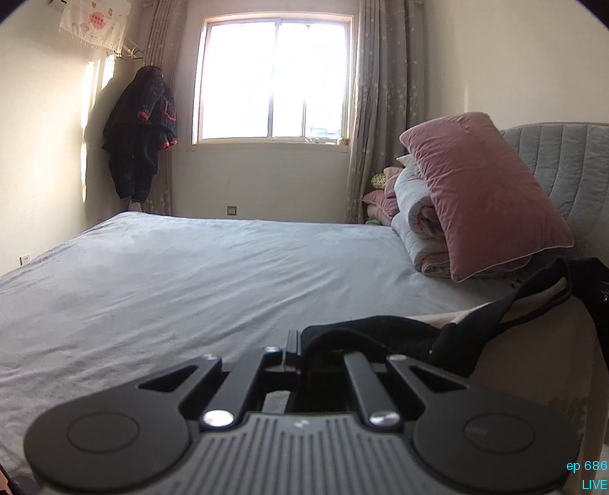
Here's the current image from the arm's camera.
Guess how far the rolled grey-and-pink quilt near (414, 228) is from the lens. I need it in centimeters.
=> 90.4cm
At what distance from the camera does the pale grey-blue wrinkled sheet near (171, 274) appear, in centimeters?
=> 76.6cm
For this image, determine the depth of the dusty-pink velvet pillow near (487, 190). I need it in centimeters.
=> 65.5cm
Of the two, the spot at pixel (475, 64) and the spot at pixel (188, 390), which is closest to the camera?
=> The spot at pixel (188, 390)
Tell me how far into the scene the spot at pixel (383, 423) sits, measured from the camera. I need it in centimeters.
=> 6.0cm
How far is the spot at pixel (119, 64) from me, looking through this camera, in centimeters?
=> 164.0cm
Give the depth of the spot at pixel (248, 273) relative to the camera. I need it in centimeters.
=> 80.8cm
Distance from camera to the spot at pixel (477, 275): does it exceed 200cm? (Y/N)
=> N
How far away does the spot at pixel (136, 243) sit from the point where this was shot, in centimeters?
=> 102.8cm
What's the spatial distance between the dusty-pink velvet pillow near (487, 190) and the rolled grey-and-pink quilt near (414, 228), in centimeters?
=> 29.7cm
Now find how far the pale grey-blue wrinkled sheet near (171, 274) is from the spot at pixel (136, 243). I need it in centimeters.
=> 41.5cm
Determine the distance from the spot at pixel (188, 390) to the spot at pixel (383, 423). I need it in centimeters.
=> 5.3cm
